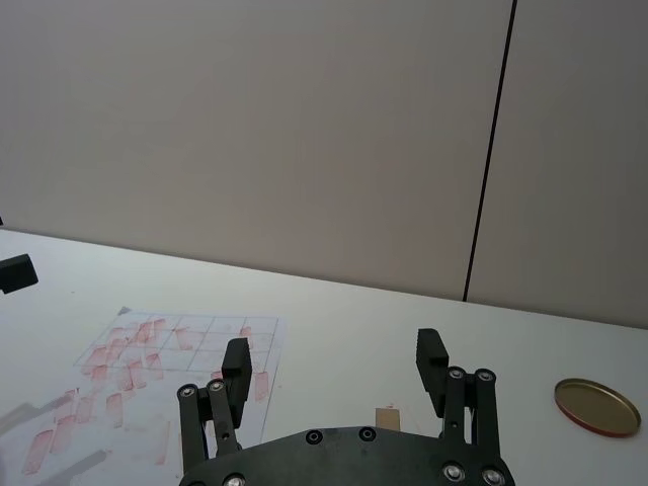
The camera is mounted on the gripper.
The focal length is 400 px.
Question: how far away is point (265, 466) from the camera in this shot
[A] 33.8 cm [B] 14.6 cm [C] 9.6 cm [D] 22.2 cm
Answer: C

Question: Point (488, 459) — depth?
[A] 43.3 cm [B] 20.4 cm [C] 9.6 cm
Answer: C

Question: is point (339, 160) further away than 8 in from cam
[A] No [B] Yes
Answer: B

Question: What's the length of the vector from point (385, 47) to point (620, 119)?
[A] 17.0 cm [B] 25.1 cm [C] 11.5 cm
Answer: B

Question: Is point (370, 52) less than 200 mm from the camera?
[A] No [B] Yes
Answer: A

